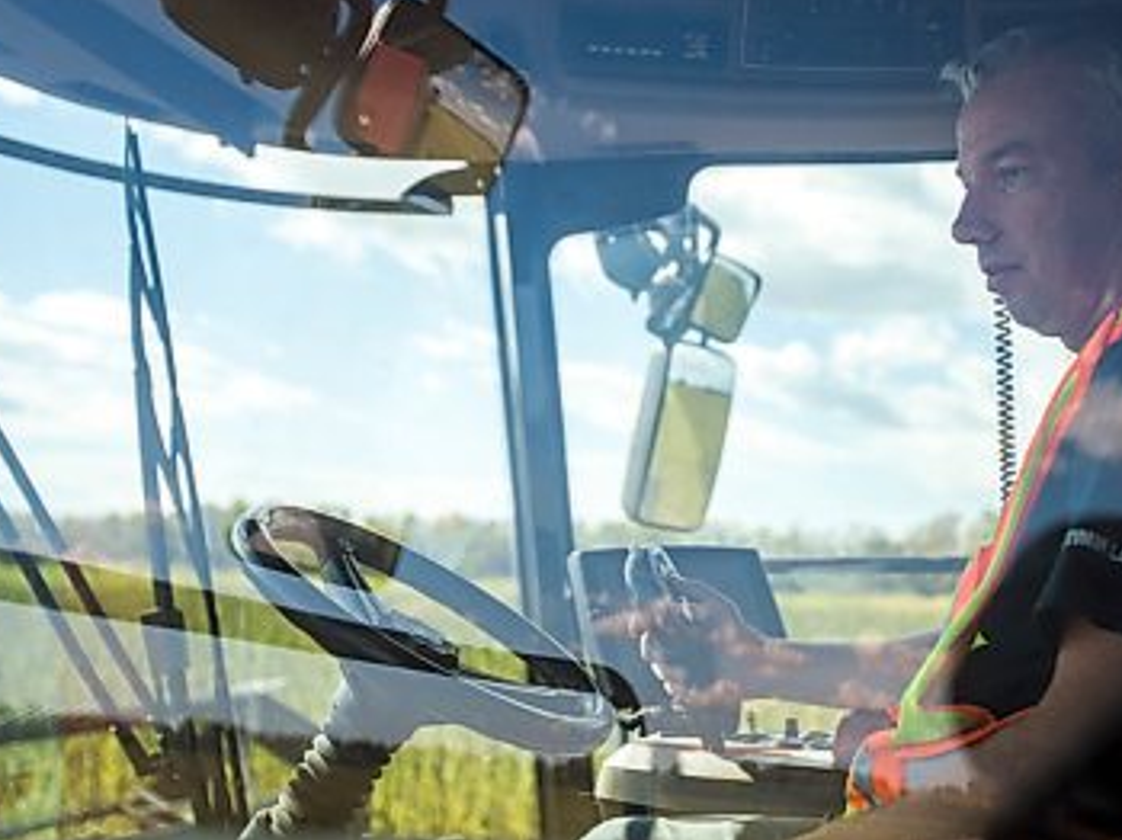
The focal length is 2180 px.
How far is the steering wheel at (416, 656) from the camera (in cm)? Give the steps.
Edges: (230, 533), (614, 726)
Physical size ≈ 36.2 cm
Size in pixels = sqrt((614 - 230)^2 + (726 - 533)^2) = 430 px
Depth = focal length * physical size / size in pixels = 2180 * 36.2 / 430 = 183.5 cm
